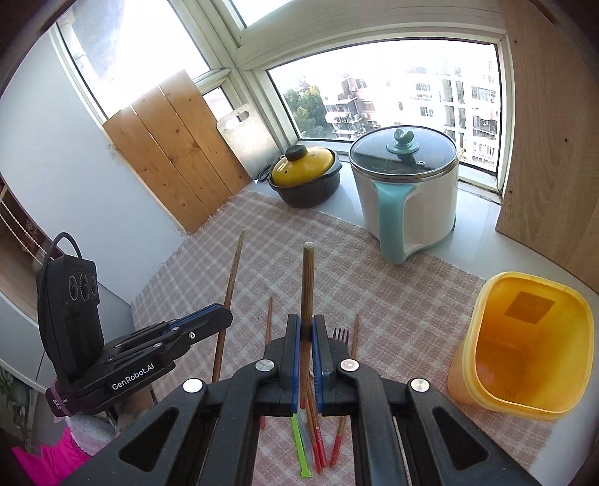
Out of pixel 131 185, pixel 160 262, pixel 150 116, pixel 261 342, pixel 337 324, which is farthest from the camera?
pixel 160 262

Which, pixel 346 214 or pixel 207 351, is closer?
pixel 207 351

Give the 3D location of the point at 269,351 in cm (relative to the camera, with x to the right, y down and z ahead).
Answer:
(-1.4, 3.9, 9.1)

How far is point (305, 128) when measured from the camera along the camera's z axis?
2.223 feet

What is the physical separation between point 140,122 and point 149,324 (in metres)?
0.530

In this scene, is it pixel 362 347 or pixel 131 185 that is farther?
pixel 131 185

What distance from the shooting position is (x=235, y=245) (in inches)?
20.80

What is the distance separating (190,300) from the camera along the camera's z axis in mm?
476

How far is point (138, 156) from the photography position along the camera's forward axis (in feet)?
1.466

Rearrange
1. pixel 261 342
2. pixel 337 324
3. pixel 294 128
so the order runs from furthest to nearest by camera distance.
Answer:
1. pixel 294 128
2. pixel 261 342
3. pixel 337 324

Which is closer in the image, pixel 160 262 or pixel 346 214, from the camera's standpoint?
pixel 346 214

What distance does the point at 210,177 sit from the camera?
61.9cm

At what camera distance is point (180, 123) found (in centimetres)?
48.4

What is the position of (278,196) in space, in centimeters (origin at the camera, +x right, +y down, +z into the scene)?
(-6.0, -16.6, 58.8)

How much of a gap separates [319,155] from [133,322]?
0.675 m

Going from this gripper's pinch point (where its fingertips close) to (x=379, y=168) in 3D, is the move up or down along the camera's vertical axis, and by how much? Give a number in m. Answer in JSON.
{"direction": "up", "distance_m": 0.155}

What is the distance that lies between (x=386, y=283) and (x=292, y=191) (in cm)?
26.7

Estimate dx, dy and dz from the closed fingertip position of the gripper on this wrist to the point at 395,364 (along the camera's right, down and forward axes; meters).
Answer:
(0.120, 0.099, 0.129)

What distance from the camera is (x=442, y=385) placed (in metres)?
0.214

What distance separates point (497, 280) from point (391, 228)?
0.145 meters

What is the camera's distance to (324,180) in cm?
45.2

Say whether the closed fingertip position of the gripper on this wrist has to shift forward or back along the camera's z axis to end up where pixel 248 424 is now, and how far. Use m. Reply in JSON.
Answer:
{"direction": "back", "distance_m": 0.079}

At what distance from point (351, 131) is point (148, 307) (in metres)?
0.751

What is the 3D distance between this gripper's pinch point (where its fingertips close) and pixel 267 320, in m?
0.251

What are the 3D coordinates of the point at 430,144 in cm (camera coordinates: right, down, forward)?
(18.5, -16.6, 26.4)

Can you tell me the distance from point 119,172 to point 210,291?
1.355 feet

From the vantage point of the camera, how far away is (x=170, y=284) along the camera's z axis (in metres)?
0.544
